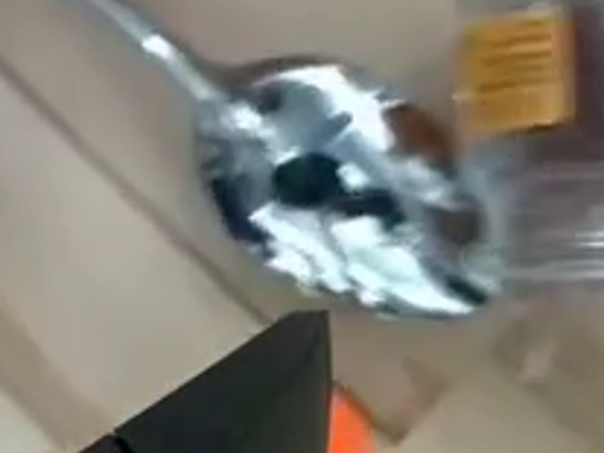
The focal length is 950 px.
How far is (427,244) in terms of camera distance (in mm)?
178

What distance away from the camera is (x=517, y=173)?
151mm

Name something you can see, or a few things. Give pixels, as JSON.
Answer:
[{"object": "small clear spice jar", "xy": [579, 118]}]

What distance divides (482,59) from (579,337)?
61 millimetres

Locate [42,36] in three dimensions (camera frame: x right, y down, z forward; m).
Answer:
(-0.050, -0.038, 0.197)

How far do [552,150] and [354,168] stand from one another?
44mm

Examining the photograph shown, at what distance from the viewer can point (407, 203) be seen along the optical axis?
178 mm

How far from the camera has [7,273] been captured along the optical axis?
0.645ft

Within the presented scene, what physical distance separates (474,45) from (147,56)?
0.070m

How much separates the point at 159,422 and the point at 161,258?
4.51 inches

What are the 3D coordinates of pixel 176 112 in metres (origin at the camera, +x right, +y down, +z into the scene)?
(-0.024, -0.023, 0.193)

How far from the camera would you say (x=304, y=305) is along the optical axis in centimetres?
18.8

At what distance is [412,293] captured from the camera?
7.15 inches

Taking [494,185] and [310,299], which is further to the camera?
[310,299]

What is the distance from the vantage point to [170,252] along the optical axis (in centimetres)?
19.2

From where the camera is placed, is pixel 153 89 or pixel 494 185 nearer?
pixel 494 185

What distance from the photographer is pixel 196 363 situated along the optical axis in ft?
0.626
